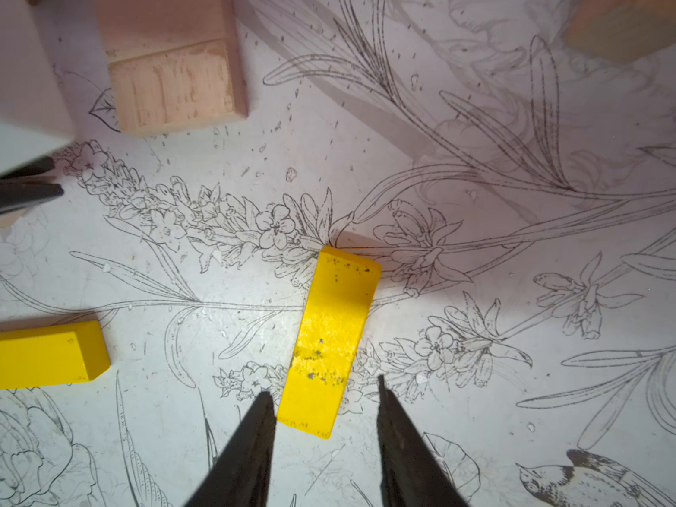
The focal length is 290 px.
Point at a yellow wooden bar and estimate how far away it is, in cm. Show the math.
Position in the image: (347, 275)
Edges: (299, 429), (352, 254)
Apparent size = sqrt((352 - 299)**2 + (429 - 254)**2) = 183 px
True size ~ 9.1 cm
Depth = focal length * true size / apparent size = 290 * 9.1 / 183 = 14.4 cm
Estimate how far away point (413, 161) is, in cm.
13.8
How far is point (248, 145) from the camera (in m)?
0.147
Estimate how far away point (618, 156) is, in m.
0.127
